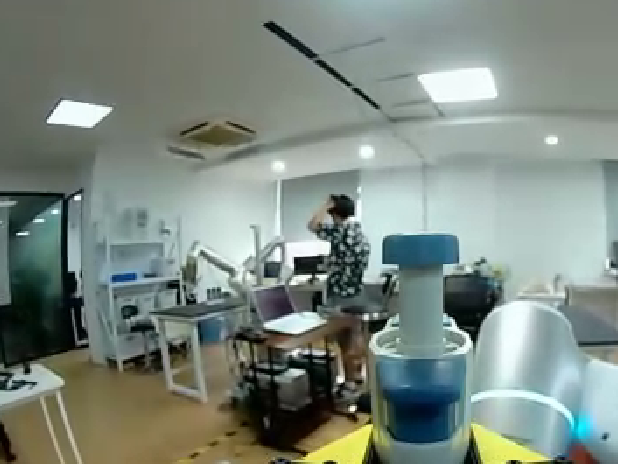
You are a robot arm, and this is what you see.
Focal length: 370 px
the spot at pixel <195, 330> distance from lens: 10 feet.
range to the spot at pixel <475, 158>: 16 feet.
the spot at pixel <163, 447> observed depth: 7 feet.
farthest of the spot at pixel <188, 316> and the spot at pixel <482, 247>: The spot at pixel <482, 247>.
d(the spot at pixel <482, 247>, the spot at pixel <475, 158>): 4 feet.
